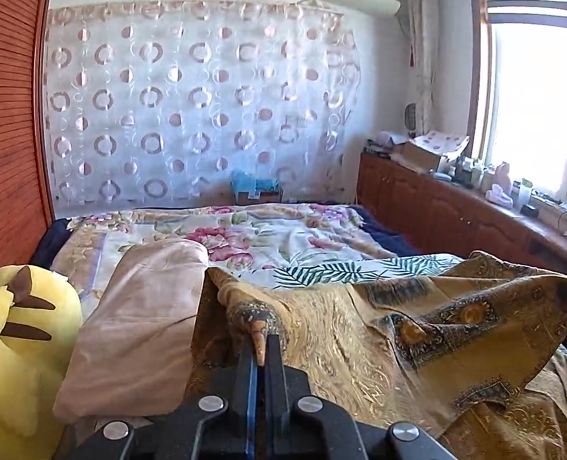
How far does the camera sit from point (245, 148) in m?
2.076

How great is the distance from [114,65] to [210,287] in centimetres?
203.1

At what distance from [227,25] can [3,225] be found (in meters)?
1.783

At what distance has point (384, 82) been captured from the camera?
7.269 feet

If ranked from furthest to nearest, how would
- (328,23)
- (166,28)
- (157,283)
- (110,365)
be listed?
1. (328,23)
2. (166,28)
3. (157,283)
4. (110,365)

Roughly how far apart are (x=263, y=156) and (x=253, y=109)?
1.130 ft

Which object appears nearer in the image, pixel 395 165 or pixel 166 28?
pixel 166 28

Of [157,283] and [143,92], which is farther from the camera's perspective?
[143,92]

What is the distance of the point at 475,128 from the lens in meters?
1.758

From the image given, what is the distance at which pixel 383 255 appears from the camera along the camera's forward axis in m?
1.174

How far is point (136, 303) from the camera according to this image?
0.323 m

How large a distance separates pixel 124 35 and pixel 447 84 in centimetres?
225.3

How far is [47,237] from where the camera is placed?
2.844ft

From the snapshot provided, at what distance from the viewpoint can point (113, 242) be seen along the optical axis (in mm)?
958

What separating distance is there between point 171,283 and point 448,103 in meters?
2.358

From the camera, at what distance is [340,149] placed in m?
2.312

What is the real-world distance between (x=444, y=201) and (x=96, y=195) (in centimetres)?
222.9

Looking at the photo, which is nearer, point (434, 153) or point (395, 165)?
point (434, 153)

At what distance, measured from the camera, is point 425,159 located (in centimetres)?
188.2

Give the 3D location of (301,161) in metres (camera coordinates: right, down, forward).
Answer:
(0.137, -0.510, 2.232)

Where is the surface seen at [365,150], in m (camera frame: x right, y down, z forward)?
(0.670, -0.655, 2.388)

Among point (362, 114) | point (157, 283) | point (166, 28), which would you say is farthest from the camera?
point (362, 114)

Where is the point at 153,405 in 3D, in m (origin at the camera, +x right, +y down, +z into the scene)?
(-0.114, 0.152, 0.220)
